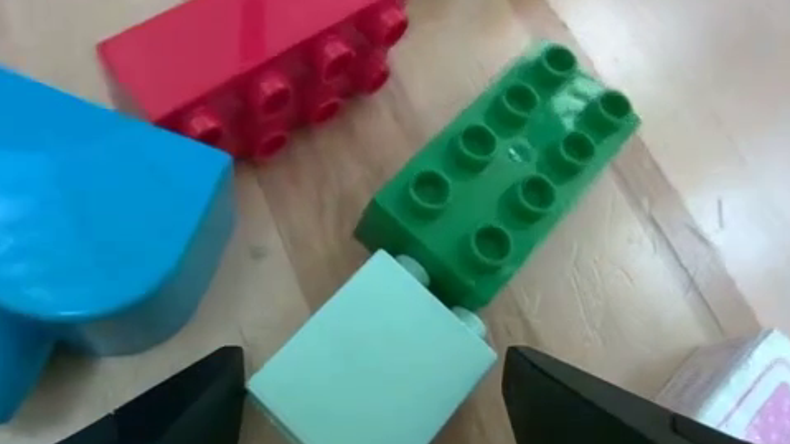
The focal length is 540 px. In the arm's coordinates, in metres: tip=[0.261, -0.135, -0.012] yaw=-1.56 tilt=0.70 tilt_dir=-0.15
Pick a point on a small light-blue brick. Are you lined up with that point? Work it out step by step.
Small light-blue brick: pixel (360, 388)
Where the gripper would land if lowered straight down: (382, 372)
Error right in the image ~ -0.007 m
Error up in the image ~ -0.006 m
Image right, in the arm's axes = (cos(yaw), sin(yaw)) = (cos(-1.56), sin(-1.56)) = (0.011, -1.000)
Image up, in the arm's axes = (-sin(yaw), cos(yaw)) = (1.000, 0.011)
Move = error right * image right + error up * image up = -0.007 * (0.011, -1.000) + (-0.006) * (1.000, 0.011) = (-0.006, 0.007) m
Goal = tip + move = (0.261, -0.135) + (-0.006, 0.007) = (0.255, -0.128) m
Distance to move = sqrt((-0.006)**2 + 0.007**2) = 0.009 m
Lined up (within 0.02 m)? 0.009 < 0.02, so yes
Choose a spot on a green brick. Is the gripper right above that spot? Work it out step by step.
Green brick: pixel (467, 210)
Where the gripper would land if lowered straight down: (382, 372)
Error right in the image ~ 0.014 m
Error up in the image ~ 0.029 m
Image right, in the arm's axes = (cos(yaw), sin(yaw)) = (cos(-1.56), sin(-1.56)) = (0.011, -1.000)
Image up, in the arm's axes = (-sin(yaw), cos(yaw)) = (1.000, 0.011)
Move = error right * image right + error up * image up = 0.014 * (0.011, -1.000) + 0.029 * (1.000, 0.011) = (0.029, -0.014) m
Goal = tip + move = (0.261, -0.135) + (0.029, -0.014) = (0.290, -0.149) m
Distance to move = sqrt(0.029**2 + (-0.014)**2) = 0.032 m
Lined up (within 0.02 m)? 0.032 >= 0.02, so no
